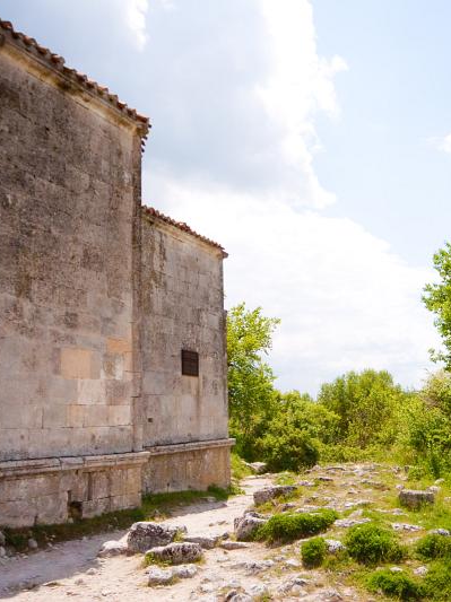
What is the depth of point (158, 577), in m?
6.58
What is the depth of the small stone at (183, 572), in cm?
677.7
